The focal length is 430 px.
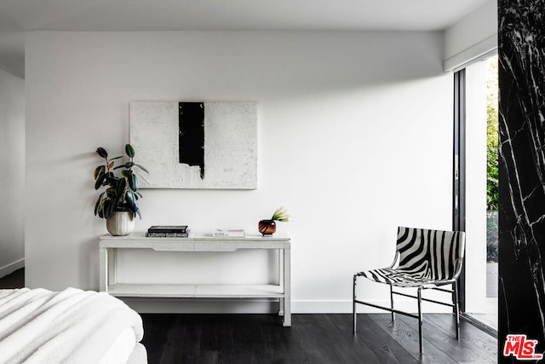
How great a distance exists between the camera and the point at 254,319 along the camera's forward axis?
12.2 feet

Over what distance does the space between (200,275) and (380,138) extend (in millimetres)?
2052

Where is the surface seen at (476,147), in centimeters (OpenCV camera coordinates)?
(181, -30, 385)

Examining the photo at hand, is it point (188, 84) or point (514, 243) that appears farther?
point (188, 84)

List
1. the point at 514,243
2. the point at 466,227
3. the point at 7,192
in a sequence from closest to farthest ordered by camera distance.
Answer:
the point at 514,243 → the point at 466,227 → the point at 7,192

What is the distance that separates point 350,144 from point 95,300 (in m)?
2.60

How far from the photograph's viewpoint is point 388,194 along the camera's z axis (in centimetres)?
397

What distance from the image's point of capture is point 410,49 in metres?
3.97

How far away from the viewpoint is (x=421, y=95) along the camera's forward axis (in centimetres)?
396

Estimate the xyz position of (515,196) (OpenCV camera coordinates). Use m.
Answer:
(1.05, 0.06, 1.87)

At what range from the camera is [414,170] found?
3977mm

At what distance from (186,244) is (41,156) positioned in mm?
1590

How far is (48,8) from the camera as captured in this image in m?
3.41

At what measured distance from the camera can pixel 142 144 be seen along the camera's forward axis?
12.7 ft

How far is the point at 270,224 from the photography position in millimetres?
3650

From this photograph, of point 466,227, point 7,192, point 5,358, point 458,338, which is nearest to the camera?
point 5,358

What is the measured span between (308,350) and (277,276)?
0.95 metres

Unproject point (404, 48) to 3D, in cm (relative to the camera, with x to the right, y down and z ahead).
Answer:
(121, -122, 397)

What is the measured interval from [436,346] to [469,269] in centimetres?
97

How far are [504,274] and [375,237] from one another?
6.67ft

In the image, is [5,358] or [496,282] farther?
[496,282]

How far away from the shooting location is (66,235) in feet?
12.8

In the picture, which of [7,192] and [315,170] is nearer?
[315,170]
